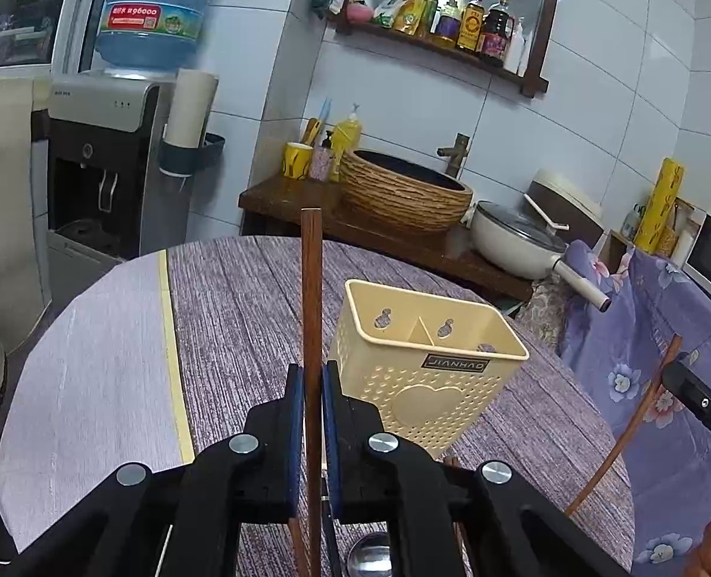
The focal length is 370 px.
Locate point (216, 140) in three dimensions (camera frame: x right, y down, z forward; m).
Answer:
(-0.337, -0.369, 0.804)

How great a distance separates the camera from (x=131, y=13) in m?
0.494

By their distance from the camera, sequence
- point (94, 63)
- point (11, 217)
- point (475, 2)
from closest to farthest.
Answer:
point (11, 217) → point (94, 63) → point (475, 2)

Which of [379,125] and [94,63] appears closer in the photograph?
[94,63]

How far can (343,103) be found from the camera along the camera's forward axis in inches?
45.20

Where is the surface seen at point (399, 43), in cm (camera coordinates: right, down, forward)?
(17.3, -82.5, 103.5)

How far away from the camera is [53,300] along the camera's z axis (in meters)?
0.799

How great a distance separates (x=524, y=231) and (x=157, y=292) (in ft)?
2.697

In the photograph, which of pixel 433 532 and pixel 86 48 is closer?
pixel 433 532

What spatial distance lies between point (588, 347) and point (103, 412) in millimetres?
1009

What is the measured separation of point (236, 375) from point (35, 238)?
814mm

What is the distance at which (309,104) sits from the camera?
1158mm

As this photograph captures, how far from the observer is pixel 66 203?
69.7 centimetres

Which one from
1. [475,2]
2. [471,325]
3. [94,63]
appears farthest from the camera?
[475,2]

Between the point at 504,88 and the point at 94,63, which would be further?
the point at 504,88

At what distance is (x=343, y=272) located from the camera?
0.631 m

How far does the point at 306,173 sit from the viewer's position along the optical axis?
1.130 meters

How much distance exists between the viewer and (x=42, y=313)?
2.544 ft

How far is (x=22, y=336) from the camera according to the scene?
0.693m

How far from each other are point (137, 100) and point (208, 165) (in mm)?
247

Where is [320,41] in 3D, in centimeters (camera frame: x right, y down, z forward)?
(-9.7, -83.9, 103.3)

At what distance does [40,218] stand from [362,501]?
104.6 centimetres

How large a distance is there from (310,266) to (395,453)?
0.059 meters
